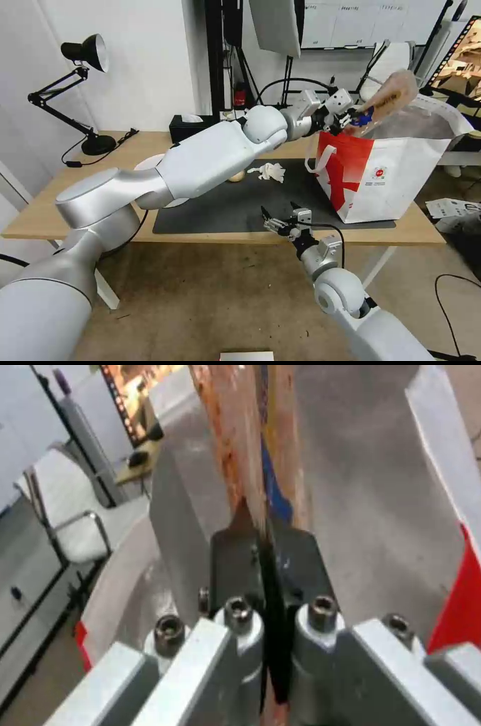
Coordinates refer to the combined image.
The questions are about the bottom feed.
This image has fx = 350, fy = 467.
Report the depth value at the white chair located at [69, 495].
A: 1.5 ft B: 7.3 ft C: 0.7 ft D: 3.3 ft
B
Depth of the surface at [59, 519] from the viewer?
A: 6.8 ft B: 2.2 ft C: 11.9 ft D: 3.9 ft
A
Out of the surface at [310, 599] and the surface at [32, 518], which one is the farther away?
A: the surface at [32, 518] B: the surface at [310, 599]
A
